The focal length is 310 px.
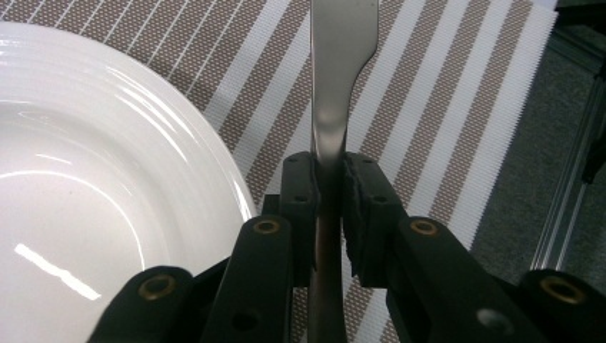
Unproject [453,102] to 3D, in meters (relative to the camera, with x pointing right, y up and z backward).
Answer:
(0.083, 0.038, -0.170)

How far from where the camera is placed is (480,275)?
0.184 ft

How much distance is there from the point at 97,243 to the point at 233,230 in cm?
7.0

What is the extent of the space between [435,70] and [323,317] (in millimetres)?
145

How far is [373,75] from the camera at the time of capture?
6.61 inches

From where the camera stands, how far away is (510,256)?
887 millimetres

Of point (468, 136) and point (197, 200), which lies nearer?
point (197, 200)

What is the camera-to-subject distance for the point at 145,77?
4.71 inches

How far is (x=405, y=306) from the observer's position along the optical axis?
66 mm

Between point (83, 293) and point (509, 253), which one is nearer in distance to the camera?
point (83, 293)

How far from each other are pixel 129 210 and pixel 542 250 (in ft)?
3.65

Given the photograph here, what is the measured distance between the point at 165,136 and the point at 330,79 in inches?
2.63

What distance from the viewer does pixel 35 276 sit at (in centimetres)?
13.4

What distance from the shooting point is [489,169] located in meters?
0.16

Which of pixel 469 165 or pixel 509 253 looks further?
pixel 509 253

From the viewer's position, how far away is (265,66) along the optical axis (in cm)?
16.2

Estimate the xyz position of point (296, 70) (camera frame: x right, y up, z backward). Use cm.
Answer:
(-0.3, 5.3, -16.3)
